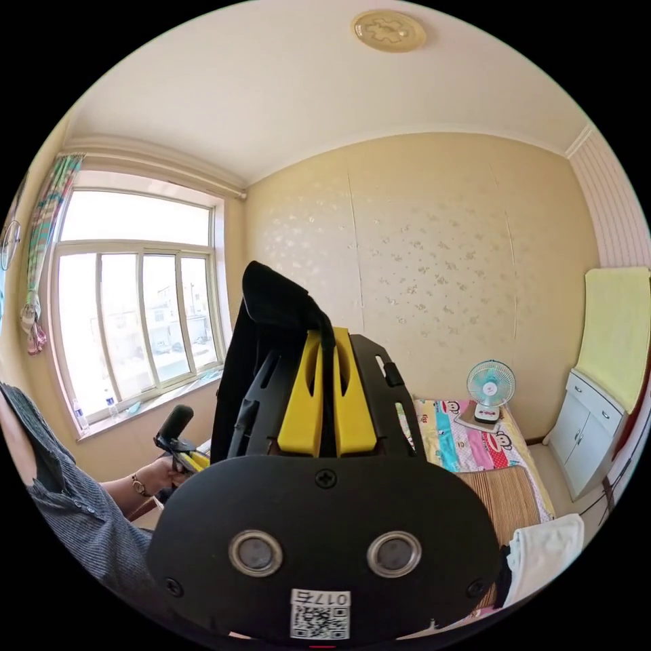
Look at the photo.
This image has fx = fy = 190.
[INFO] foreground pick, point (311, 226) vs point (406, 192): point (406, 192)
[INFO] foreground pick, point (207, 343) vs point (336, 293): point (336, 293)
[INFO] foreground pick, point (467, 190) vs point (313, 172): point (467, 190)
[INFO] point (483, 370) depth estimate: 1.0m
